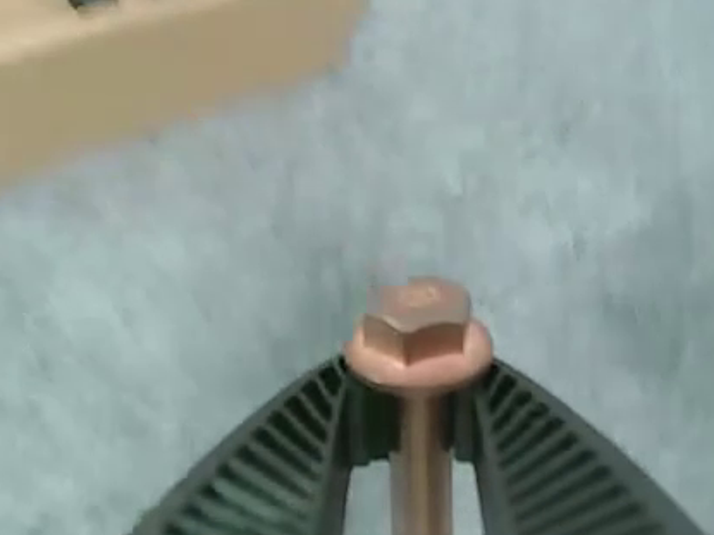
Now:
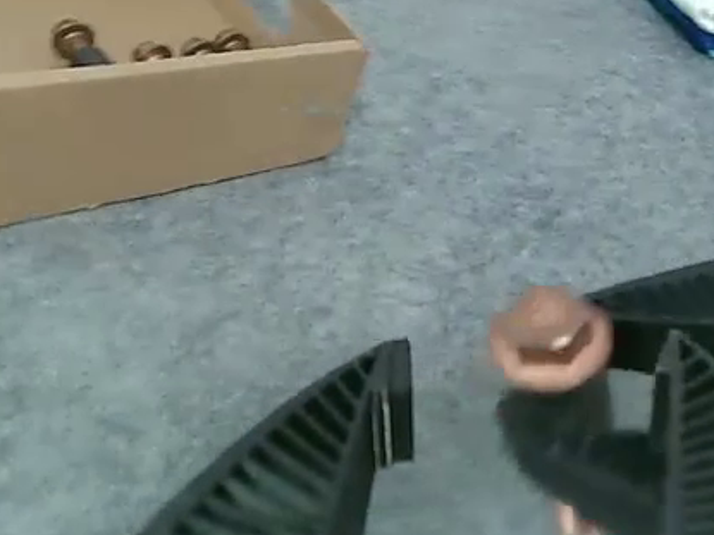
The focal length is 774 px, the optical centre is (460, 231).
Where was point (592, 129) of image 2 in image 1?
[627, 3]
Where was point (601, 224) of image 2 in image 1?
[627, 124]
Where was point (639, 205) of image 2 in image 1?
[670, 96]
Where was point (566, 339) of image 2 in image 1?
moved
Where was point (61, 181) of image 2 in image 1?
[59, 134]
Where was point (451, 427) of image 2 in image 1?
hidden
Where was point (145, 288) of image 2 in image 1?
[156, 238]
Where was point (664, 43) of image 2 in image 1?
out of view
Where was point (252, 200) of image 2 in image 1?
[257, 127]
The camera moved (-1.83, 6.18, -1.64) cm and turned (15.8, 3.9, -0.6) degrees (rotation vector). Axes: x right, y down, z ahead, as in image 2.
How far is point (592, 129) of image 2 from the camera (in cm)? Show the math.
Match in image 1: (627, 3)
Lens distortion: small
Without the rotation = (627, 3) rotated by (-15.8, -3.9, 0.6) degrees = (568, 226)
Parallax in y = 226 - 129 = 97 px
Pixels from centre = 226 - 231 = -5 px
Depth = (focal length * move down - pixels from centre * move ahead) / parallax = (774 * 6.18 - (-5) * (-1.64)) / 97 = (4783.32 - 8.2) / 97 = 4775.12 / 97 = 49.2 cm
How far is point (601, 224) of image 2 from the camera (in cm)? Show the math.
Match in image 1: (627, 124)
Lens distortion: small
Without the rotation = (627, 124) rotated by (-15.8, -3.9, 0.6) degrees = (572, 340)
Parallax in y = 340 - 224 = 116 px
Pixels from centre = 340 - 231 = 109 px
Depth = (focal length * move down - pixels from centre * move ahead) / parallax = (774 * 6.18 - 109 * (-1.64)) / 116 = (4783.32 - (-178.76)) / 116 = 4962.08 / 116 = 42.8 cm
